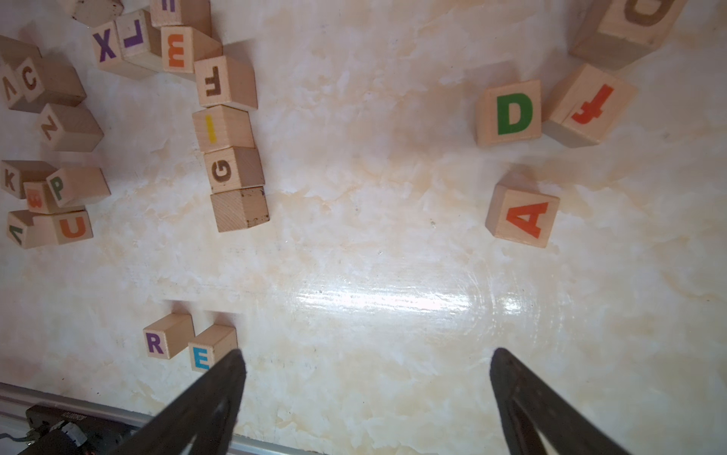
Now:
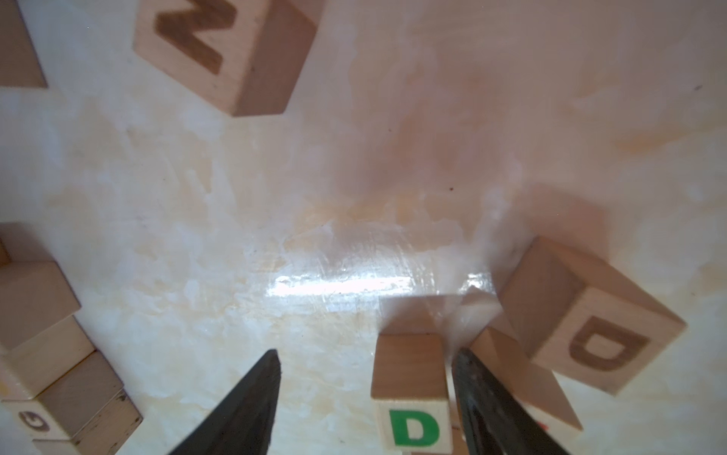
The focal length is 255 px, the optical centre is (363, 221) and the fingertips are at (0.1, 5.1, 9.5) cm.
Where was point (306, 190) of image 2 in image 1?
out of view
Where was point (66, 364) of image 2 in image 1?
[244, 142]
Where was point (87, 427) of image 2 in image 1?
[247, 191]
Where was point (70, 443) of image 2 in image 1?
[239, 192]
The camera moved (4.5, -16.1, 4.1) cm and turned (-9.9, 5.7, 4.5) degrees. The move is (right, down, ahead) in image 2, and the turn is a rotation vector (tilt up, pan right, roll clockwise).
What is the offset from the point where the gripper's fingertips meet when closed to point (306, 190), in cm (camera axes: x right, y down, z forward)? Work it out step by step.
Same point in image 1: out of view, so can't triangulate
Estimated depth: about 10.4 cm
Right of the camera = (x - centre x) * depth / focal length = (306 - 363) * 10.4 / 255 = -2.3 cm
Down from the camera = (y - centre y) * depth / focal length = (190 - 221) * 10.4 / 255 = -1.3 cm
Offset = (right, down, depth) - fingertips = (-2.3, -1.3, 10.4) - (0.1, 5.1, 9.5) = (-2.4, -6.4, 0.9) cm
Between the fingers? no
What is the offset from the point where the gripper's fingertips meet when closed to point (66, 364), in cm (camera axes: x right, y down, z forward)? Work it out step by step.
Same point in image 1: (244, 142)
Lens distortion: small
Corrected for the turn = (244, 142) rotated by (9.9, -5.7, -4.5) degrees = (193, 96)
Shift in y = 96 - 364 = -268 px
Pixels from centre = 96 - 221 = -125 px
Depth = (focal length * move down - pixels from centre * move ahead) / shift = (255 * (-16.1) - (-125) * 4.1) / (-268) = (-4105.5 - (-512.5)) / (-268) = -3593 / (-268) = 13.4 cm
Right of the camera: about -15.7 cm
Down from the camera: about 7.0 cm
Offset = (right, down, depth) - fingertips = (-15.7, 7.0, 13.4) - (0.1, 5.1, 9.5) = (-15.8, 1.9, 3.9) cm
Between the fingers? no
